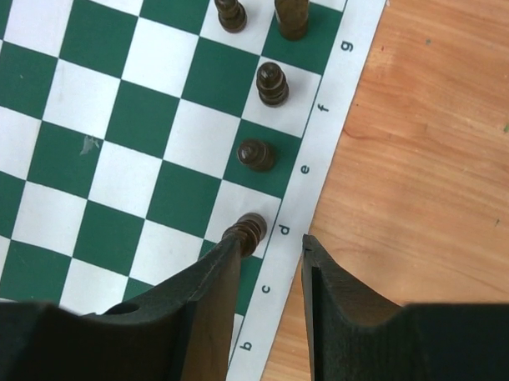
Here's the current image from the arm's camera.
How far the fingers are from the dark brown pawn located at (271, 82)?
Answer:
Roughly 0.077 m.
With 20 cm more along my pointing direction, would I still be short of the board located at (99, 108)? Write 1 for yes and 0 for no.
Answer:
0
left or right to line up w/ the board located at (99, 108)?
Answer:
Left, as far as I can tell.
